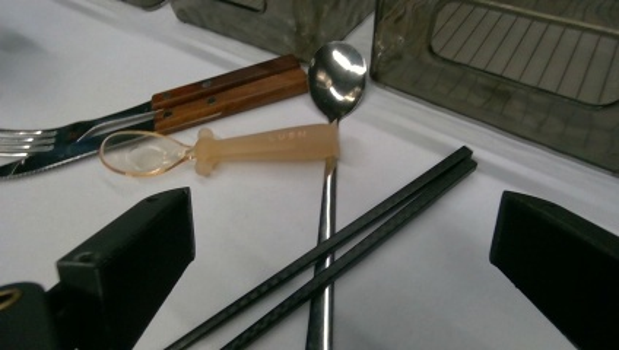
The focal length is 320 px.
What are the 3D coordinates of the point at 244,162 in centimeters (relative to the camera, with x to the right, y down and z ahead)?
(-3.6, -0.7, 17.6)

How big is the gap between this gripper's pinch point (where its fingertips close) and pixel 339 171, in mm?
57

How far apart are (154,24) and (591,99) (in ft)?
1.015

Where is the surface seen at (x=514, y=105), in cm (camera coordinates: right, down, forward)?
(10.1, -3.4, 15.5)

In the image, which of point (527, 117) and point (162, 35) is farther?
point (162, 35)

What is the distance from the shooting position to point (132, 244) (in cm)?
6.3

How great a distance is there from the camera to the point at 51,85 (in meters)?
0.238

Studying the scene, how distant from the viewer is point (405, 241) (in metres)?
0.143

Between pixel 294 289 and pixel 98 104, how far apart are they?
190 millimetres

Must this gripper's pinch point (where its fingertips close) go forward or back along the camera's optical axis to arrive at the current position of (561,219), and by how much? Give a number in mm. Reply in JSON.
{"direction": "back", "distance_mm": 44}

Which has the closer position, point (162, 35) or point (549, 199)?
point (549, 199)

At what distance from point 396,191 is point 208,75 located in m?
0.156

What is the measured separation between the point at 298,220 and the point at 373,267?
0.132 ft

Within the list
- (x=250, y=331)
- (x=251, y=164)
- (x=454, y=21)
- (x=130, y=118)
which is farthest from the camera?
(x=130, y=118)

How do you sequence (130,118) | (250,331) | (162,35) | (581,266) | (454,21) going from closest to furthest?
(581,266)
(250,331)
(454,21)
(130,118)
(162,35)

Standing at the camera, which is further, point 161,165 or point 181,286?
point 161,165

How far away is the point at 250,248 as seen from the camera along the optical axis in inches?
5.74

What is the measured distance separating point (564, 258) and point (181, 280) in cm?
13.6

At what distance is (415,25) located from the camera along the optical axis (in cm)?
15.7

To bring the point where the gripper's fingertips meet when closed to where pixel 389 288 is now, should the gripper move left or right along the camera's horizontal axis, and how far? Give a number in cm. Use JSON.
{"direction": "right", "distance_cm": 2.4}

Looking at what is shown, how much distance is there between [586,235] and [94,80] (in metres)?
0.288

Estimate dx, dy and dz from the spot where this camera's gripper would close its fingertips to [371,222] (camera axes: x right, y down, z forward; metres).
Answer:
(0.020, 0.016, 0.037)

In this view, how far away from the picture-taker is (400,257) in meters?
0.138

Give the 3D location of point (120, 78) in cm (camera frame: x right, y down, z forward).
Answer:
(-14.0, -7.2, 23.4)

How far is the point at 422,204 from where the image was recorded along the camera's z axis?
0.486ft

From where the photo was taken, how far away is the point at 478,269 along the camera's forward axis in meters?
0.131

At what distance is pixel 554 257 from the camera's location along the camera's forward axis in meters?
0.069
